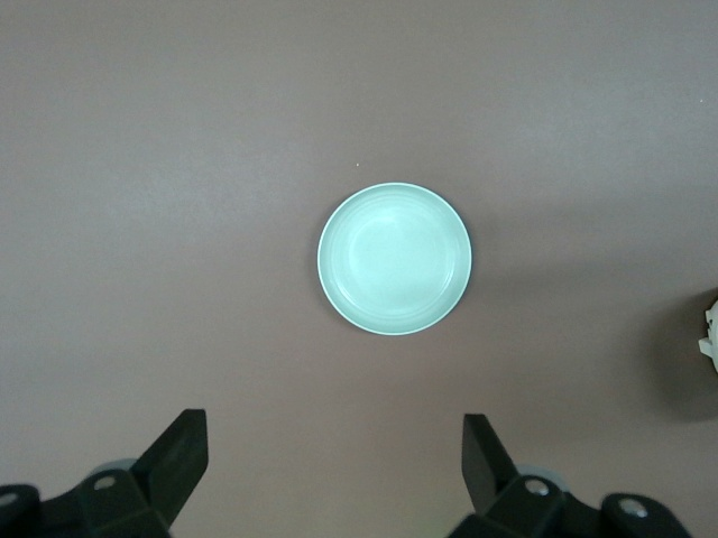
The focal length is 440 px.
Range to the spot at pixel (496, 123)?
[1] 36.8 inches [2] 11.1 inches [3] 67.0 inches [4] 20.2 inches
[4]

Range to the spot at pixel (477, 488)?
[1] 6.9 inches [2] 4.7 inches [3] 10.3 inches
[2]

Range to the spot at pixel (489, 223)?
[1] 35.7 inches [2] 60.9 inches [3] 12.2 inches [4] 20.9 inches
[4]

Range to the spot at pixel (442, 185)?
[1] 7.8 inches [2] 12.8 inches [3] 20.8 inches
[3]

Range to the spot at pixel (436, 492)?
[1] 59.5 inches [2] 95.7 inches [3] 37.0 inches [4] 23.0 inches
[4]

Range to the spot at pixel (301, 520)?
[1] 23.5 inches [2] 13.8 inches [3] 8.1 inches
[1]

